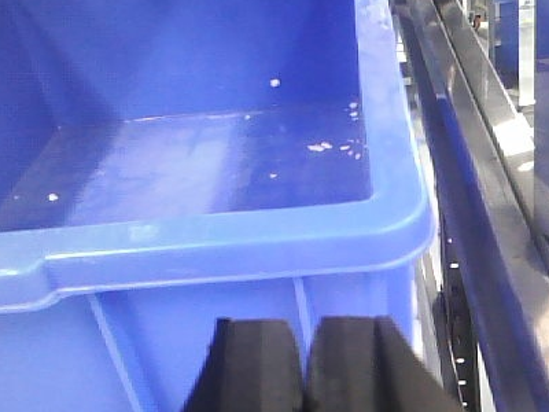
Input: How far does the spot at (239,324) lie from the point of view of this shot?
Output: 10.5cm
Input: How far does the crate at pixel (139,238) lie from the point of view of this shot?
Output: 20.6cm
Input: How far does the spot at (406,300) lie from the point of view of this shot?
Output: 22.5cm
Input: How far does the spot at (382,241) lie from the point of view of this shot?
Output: 19.5cm
